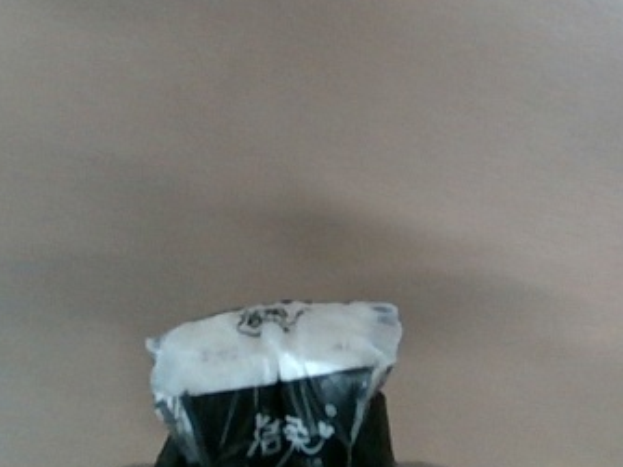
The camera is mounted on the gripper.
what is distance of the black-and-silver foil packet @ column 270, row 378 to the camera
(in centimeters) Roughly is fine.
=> 13
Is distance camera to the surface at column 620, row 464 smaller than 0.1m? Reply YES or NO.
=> NO
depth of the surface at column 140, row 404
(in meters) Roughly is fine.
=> 0.22
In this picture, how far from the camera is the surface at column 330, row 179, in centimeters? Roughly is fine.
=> 18
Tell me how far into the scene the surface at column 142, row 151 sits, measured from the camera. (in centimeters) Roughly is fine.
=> 18
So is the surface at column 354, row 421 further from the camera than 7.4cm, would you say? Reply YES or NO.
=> YES
